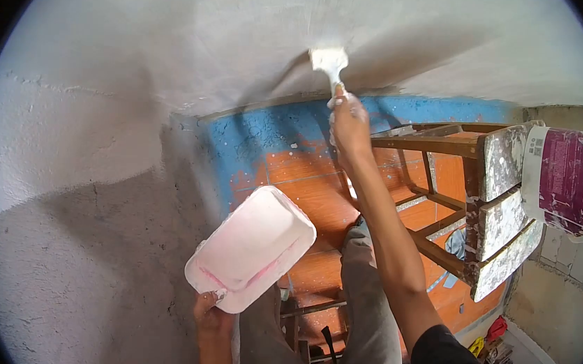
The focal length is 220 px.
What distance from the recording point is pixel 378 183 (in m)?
0.288

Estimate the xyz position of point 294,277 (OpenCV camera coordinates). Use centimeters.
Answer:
(1.4, 45.7, 96.2)

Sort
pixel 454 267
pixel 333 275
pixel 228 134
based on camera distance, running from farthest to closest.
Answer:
pixel 333 275 → pixel 228 134 → pixel 454 267

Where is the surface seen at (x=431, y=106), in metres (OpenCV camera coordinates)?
(0.705, -0.397, 0.878)

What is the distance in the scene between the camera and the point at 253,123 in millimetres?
860

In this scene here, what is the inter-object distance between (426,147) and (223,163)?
0.749 m

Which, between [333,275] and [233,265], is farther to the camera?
[333,275]

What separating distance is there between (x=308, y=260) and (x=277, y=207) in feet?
2.338

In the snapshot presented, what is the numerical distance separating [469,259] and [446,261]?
0.092 m

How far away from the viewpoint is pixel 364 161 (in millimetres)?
290

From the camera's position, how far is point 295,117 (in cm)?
86.0

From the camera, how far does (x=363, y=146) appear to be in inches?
11.43

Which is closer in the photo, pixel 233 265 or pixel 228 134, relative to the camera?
pixel 233 265

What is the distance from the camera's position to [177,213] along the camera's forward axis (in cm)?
51.9

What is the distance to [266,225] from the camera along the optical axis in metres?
0.339

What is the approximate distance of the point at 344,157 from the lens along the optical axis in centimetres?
30.9

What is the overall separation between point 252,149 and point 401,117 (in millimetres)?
694

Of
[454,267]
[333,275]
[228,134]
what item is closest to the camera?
[454,267]

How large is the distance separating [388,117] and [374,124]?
8.4 centimetres

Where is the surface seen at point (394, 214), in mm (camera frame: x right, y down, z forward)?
(151, 47, 287)

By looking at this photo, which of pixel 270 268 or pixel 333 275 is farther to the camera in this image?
pixel 333 275

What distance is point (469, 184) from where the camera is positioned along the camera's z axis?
24.9 cm

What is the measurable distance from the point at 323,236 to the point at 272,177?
1.179 ft
